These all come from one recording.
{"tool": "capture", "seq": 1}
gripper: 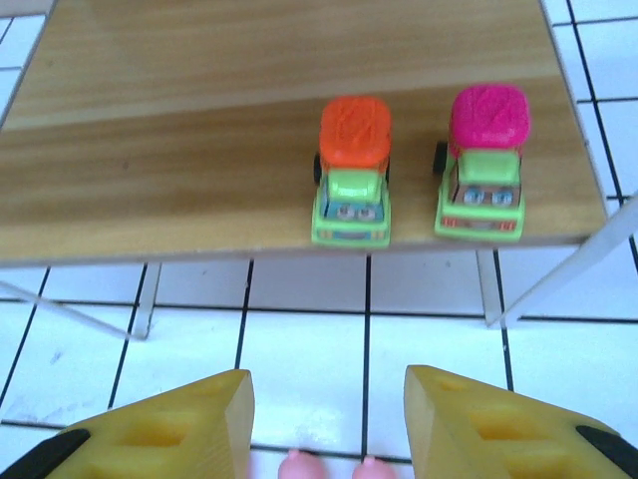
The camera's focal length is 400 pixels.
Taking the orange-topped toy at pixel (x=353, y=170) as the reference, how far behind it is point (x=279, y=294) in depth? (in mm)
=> 190mm
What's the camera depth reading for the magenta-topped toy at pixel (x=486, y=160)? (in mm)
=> 128mm
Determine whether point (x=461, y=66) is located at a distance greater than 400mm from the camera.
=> No
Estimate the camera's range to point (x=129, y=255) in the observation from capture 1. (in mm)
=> 173mm
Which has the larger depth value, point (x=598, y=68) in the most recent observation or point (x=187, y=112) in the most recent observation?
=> Point (x=598, y=68) in the most recent observation
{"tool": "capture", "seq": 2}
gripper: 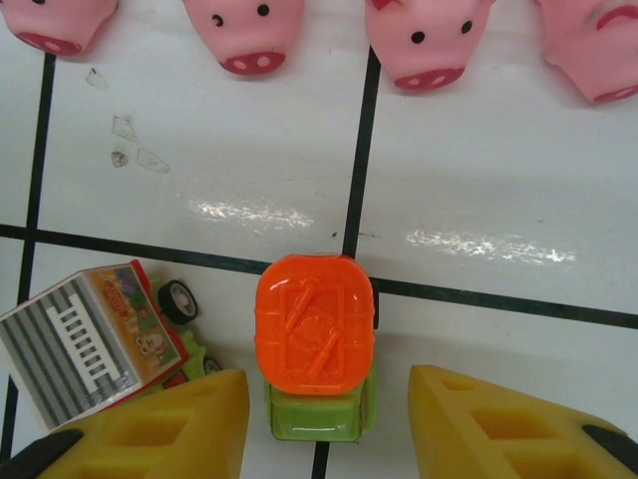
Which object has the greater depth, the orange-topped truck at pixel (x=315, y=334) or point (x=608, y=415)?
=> Point (x=608, y=415)
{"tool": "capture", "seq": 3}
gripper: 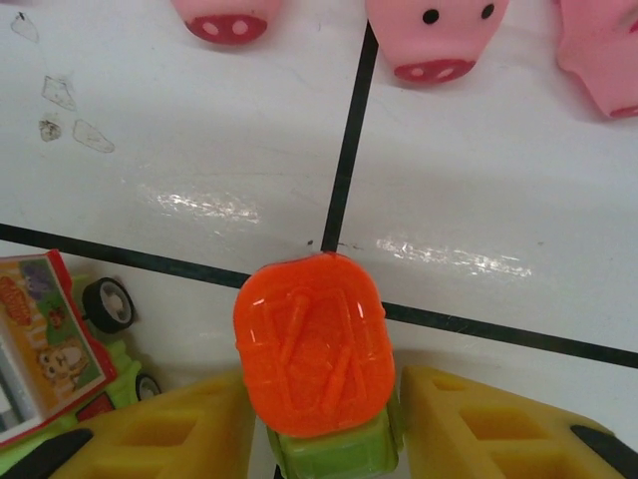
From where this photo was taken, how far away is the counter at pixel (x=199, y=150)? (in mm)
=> 98mm
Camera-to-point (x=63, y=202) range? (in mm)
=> 98mm
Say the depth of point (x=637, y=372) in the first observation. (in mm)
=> 263mm
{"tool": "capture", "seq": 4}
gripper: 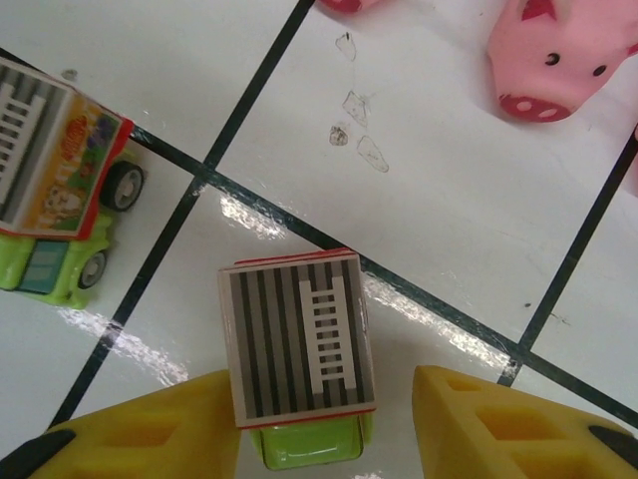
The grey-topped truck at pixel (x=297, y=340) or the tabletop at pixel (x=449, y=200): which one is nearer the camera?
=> The grey-topped truck
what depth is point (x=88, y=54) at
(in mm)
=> 107mm
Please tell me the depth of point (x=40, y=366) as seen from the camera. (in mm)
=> 105mm
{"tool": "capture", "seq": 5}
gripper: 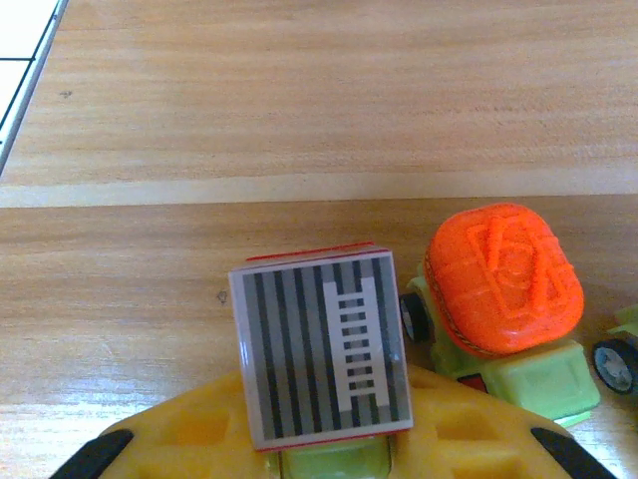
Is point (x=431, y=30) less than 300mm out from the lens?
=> Yes
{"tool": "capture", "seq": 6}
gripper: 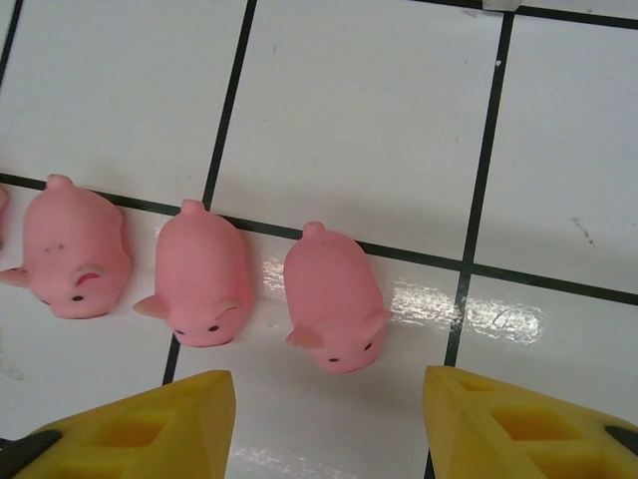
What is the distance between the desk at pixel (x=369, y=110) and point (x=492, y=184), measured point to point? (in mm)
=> 54mm
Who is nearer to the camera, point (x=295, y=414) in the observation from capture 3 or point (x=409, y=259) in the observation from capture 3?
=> Point (x=295, y=414) in the observation from capture 3
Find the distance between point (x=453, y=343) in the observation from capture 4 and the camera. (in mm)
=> 108mm
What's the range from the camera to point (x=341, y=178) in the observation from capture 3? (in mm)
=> 98mm
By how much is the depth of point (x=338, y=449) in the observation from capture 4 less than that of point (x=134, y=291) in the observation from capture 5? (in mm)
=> 33mm
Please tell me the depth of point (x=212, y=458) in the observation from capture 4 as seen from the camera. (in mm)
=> 71mm
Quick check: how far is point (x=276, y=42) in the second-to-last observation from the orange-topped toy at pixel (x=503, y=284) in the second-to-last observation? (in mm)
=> 129mm
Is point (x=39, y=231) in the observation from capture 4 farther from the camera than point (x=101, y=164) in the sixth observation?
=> No
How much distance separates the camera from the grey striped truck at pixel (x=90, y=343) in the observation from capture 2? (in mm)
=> 83mm
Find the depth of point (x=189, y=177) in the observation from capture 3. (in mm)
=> 98mm
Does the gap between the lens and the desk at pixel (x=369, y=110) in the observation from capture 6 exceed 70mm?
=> Yes
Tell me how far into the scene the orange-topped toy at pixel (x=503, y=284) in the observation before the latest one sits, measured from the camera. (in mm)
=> 73mm
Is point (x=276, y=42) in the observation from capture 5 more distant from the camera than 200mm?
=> No
